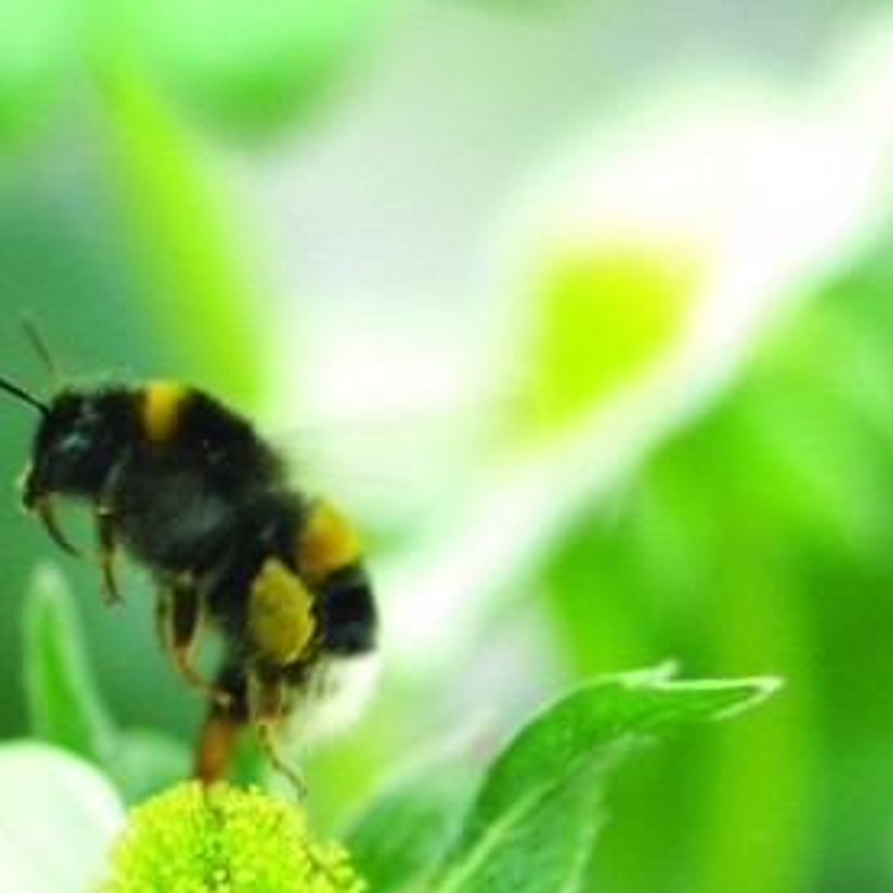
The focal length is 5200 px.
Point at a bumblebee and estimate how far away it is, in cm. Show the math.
Pixel: (208, 551)
Edges: (30, 331), (341, 710)
Span in the image = √((341 − 30)² + (710 − 331)²) = 490 px
Physical span ≈ 1.6 cm
Depth = focal length × physical span / span in the image = 5200 × 1.6 / 490 = 17.0 cm
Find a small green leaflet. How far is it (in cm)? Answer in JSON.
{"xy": [541, 816], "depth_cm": 15.9}
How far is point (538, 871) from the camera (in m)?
0.158
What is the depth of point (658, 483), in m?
0.230
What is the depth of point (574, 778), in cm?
15.7
